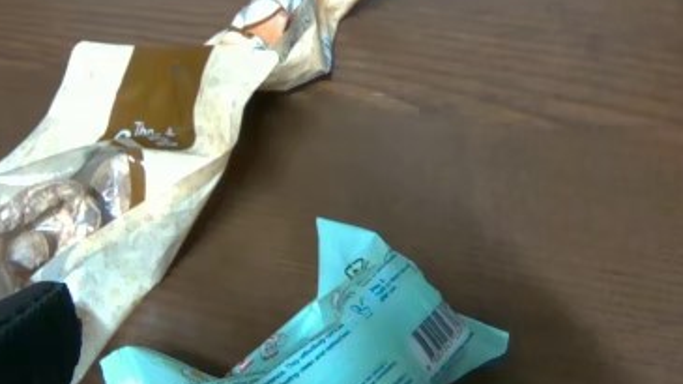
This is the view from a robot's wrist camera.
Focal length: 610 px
**Question:** Would the tool's pointing direction hit within 2 inches of the teal pack at x=378, y=345? Return a boolean.
**Answer:** False

**Question:** Robot self-check: advance 4 inches in gripper direction; still short of the teal pack at x=378, y=345? Return a boolean.
**Answer:** False

